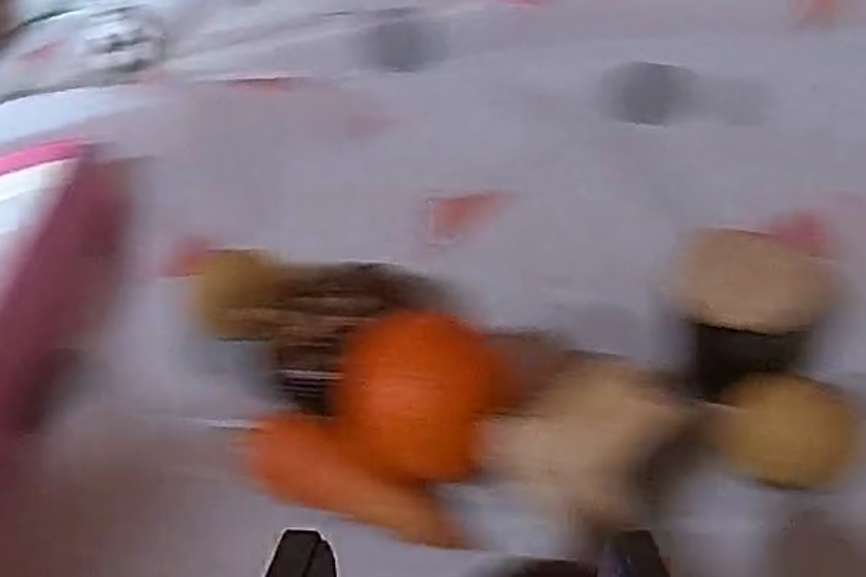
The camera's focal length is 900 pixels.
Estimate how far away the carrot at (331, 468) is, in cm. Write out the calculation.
True size ~ 4.8 cm
Endpoints: (242, 440), (442, 505)
Size in the image = sqrt((442 - 242)**2 + (505 - 440)**2) = 210 px
Distance from the camera = focal length * true size / size in the image = 900 * 4.8 / 210 = 20.6 cm
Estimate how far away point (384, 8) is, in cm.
33.0
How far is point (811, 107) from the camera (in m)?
0.28
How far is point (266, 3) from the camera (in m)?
0.41
